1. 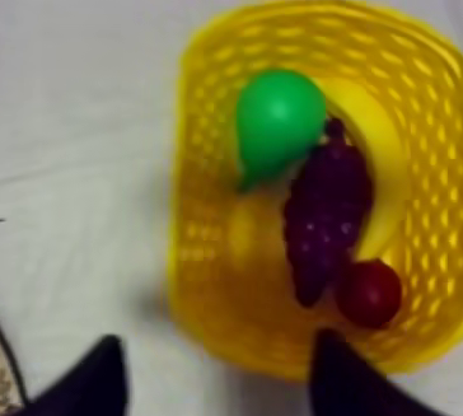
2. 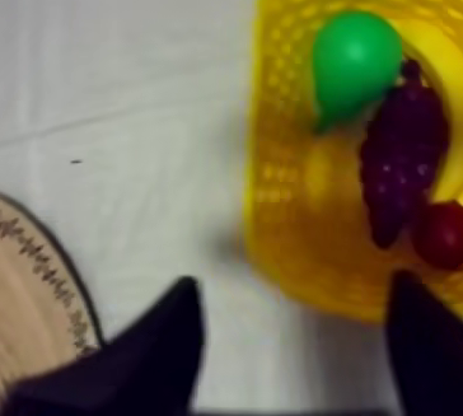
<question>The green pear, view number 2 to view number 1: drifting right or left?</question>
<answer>left</answer>
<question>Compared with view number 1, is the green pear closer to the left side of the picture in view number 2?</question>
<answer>no</answer>
